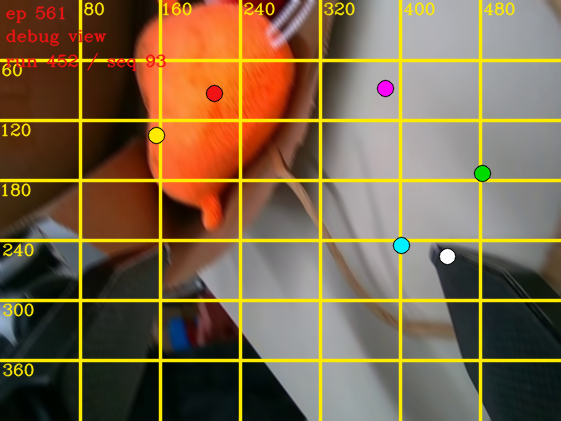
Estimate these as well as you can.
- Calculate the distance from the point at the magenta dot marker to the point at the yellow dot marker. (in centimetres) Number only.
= 8.1
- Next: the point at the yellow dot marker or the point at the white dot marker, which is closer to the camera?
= point at the white dot marker
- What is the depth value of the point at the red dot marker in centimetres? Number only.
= 12.4
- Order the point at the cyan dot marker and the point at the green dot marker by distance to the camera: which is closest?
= point at the green dot marker
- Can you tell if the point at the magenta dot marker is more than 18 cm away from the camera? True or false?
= false
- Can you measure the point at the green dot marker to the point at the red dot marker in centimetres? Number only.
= 8.2
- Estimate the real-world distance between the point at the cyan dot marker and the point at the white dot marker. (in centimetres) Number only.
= 2.3
